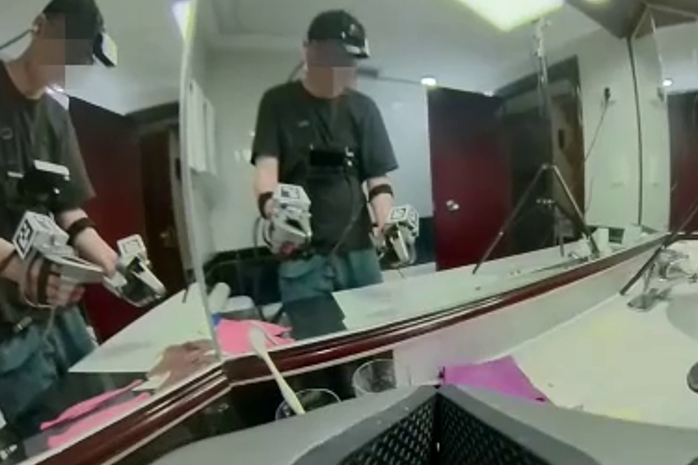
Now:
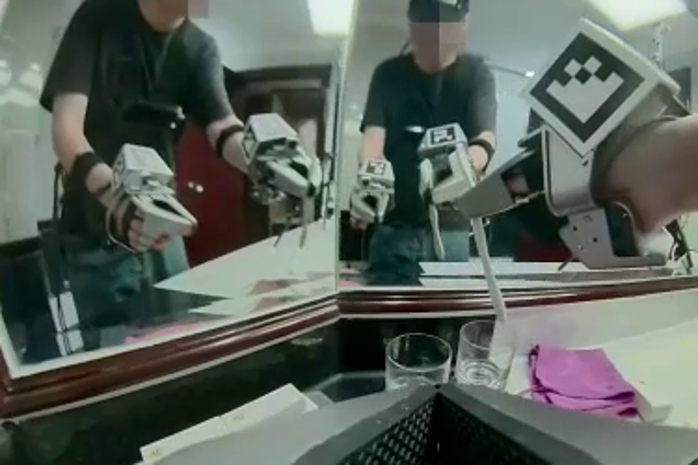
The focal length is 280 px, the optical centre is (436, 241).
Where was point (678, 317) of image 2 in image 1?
[590, 302]
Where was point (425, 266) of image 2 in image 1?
[339, 297]
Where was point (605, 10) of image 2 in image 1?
[483, 12]
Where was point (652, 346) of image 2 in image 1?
[565, 338]
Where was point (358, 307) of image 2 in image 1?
[247, 373]
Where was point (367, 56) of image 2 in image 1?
[257, 83]
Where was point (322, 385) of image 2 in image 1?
hidden
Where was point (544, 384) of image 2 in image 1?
hidden
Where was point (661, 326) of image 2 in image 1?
[573, 314]
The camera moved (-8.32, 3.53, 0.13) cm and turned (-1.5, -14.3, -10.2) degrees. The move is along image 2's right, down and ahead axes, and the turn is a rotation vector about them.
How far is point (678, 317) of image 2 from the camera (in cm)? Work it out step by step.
Same point in image 1: (590, 302)
Lens distortion: too large to triangulate
Depth ~ 57.1 cm
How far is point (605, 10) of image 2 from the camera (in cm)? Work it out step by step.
Same point in image 1: (483, 12)
Lens distortion: too large to triangulate
Depth ~ 78.0 cm
